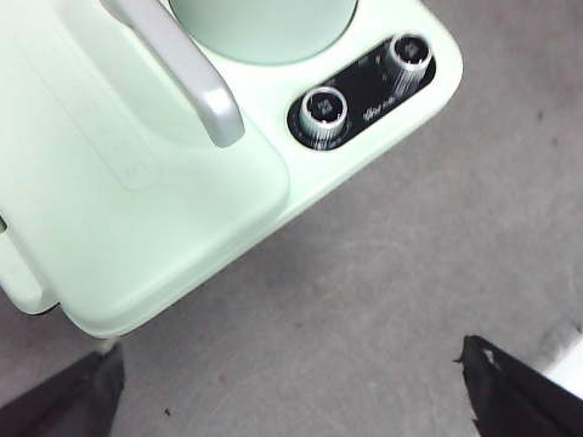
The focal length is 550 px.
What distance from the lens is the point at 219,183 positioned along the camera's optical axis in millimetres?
354

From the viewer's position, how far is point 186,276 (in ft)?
1.15

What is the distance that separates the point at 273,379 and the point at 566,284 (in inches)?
9.75

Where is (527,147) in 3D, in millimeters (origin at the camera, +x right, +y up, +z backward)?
(207, 62, -485)

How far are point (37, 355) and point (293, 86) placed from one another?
0.27 metres

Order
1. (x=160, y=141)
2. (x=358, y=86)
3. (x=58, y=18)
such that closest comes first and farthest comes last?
(x=160, y=141) → (x=58, y=18) → (x=358, y=86)

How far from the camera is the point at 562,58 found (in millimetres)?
520

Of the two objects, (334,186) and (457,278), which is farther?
(457,278)

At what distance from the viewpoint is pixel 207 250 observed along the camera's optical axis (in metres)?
0.34

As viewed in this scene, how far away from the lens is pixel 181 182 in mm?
352

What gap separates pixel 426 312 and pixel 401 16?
0.781 ft

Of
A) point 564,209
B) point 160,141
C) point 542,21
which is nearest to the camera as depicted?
point 160,141

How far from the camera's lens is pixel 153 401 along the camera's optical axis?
391 mm

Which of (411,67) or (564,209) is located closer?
(411,67)

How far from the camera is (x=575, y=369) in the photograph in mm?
423

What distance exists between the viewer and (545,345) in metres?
0.43

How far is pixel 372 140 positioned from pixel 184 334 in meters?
0.20

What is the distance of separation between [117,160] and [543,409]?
31.3 cm

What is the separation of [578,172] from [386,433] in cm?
27.9

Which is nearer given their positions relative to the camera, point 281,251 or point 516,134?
point 281,251

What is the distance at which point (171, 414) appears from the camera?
39.0 centimetres

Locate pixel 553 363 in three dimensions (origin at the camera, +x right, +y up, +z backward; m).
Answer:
(0.201, -0.112, -0.423)

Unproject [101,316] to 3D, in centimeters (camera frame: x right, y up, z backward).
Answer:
(-11.3, -5.8, -32.8)
